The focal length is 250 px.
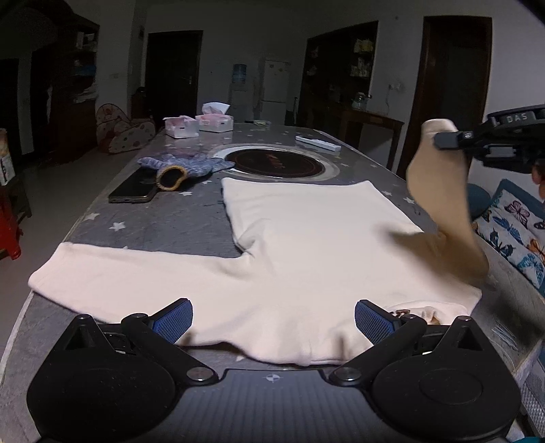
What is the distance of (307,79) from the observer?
164.69 inches

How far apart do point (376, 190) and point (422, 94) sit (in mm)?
2305

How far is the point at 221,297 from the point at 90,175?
2.834m

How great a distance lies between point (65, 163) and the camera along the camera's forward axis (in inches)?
98.29

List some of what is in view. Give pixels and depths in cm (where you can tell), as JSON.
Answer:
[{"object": "butterfly cushion", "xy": [514, 225]}, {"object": "black phone", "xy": [136, 191], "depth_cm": 35.7}, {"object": "round inset hob", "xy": [276, 163], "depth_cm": 57.3}, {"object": "white remote", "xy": [316, 143], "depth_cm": 77.1}, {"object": "grey star-patterned table", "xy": [170, 221], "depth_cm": 30.6}]

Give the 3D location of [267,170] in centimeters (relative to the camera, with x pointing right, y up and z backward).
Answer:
(-1.4, 14.7, -52.4)

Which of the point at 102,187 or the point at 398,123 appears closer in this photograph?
the point at 102,187

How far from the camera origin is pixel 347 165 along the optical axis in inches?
24.60

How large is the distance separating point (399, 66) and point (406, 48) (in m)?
0.255

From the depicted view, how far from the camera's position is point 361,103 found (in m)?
2.538

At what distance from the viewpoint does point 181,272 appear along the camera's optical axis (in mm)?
223

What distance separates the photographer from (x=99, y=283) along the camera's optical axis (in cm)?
19.3

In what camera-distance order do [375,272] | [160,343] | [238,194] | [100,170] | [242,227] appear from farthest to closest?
1. [100,170]
2. [238,194]
3. [242,227]
4. [375,272]
5. [160,343]

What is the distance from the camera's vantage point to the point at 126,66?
2.713 meters

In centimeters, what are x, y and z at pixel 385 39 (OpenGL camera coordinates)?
(132.7, 239.2, -209.8)

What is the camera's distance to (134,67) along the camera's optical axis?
9.817ft

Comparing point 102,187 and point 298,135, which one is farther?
point 102,187

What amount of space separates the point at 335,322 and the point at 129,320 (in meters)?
0.152
